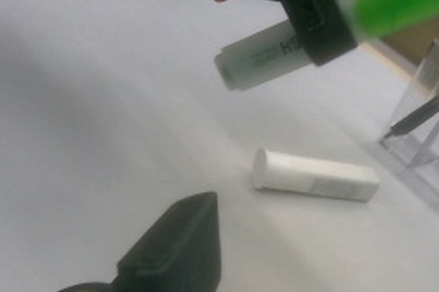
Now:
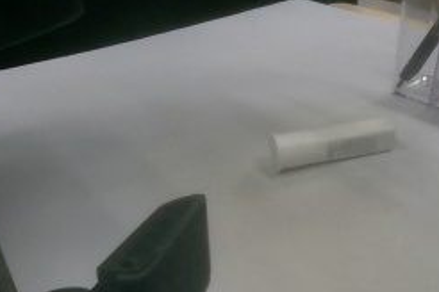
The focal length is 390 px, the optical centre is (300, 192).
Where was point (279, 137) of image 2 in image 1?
[270, 154]
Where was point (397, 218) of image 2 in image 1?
[363, 274]
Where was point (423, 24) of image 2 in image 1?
[427, 91]
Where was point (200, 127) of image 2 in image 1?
[184, 109]
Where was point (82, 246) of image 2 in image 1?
[20, 207]
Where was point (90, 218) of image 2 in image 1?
[36, 174]
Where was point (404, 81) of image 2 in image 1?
[392, 134]
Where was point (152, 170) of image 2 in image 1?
[121, 140]
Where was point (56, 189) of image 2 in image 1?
out of view
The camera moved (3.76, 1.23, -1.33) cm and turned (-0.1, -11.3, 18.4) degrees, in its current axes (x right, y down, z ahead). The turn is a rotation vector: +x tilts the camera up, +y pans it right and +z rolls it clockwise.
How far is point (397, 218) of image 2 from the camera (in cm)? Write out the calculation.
Match in image 1: (363, 274)
Lens distortion: small
Without the rotation = (363, 274) rotated by (0.1, 11.3, -18.4) degrees = (469, 240)
Disparity in x = 469 - 397 = 72 px
Pixels from centre = 469 - 300 = 169 px
Depth = (focal length * move right - pixels from centre * move ahead) / disparity = (390 * 3.76 - 169 * (-1.33)) / 72 = (1466.4 - (-224.77)) / 72 = 1691.17 / 72 = 23.5 cm
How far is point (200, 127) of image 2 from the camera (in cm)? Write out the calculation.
Match in image 1: (184, 109)
Lens distortion: small
Without the rotation = (184, 109) rotated by (0.1, 11.3, -18.4) degrees = (244, 139)
Disparity in x = 244 - 200 = 44 px
Pixels from centre = 244 - 300 = -56 px
Depth = (focal length * move right - pixels from centre * move ahead) / disparity = (390 * 3.76 - (-56) * (-1.33)) / 44 = (1466.4 - 74.48) / 44 = 1391.92 / 44 = 31.6 cm
